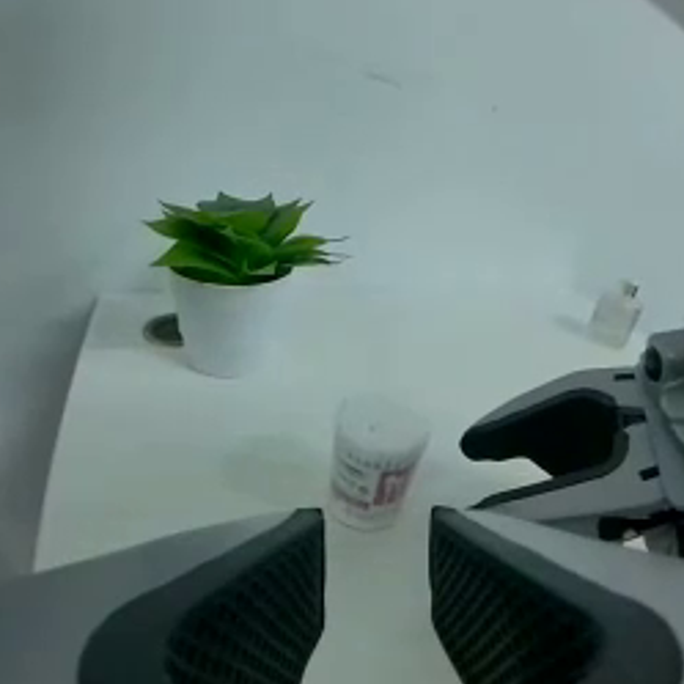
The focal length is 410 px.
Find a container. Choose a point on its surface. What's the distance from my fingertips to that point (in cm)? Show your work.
Where the fingertips would meet: at (401, 494), depth: about 11.0 cm
Container: at (380, 462), depth: about 22.3 cm
Forward = object depth - fingertip depth = 22.3 - 11.0 = 11.3 cm
Right of the fingertips: about -0.4 cm
Down from the fingertips: about 3.5 cm
Straight-line distance = sqrt(forward^2 + right^2 + down^2) = sqrt(11.3^2 + (-0.4)^2 + 3.5^2) = 11.8 cm
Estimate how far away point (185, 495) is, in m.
0.244
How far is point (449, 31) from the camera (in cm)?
46.8
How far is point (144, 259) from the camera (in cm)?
44.5
